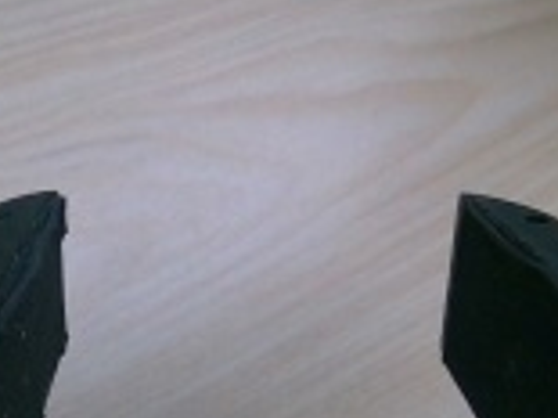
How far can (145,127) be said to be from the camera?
0.582 ft

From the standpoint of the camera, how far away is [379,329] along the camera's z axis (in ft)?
0.531

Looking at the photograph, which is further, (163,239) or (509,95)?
(509,95)

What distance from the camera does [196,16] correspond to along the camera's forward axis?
201 millimetres

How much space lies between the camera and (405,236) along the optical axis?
176mm

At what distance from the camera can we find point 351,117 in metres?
0.192

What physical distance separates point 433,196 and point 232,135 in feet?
0.158

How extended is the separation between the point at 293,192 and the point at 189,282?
0.033m

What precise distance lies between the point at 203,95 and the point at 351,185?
0.134ft

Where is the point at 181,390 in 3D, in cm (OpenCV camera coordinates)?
(-1.9, 3.4, 14.6)

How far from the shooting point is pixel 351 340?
0.159m

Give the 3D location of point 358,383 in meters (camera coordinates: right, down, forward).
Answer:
(0.015, 0.034, 0.154)

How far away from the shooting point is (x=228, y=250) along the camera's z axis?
164 millimetres

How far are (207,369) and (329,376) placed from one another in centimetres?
2.4

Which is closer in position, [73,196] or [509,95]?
[73,196]

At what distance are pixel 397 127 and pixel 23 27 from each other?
95 mm

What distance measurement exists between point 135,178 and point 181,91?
0.028 m

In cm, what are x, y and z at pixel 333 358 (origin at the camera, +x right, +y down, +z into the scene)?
(1.0, 3.0, 15.6)

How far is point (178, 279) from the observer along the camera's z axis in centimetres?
15.8

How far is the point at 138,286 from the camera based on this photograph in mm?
155
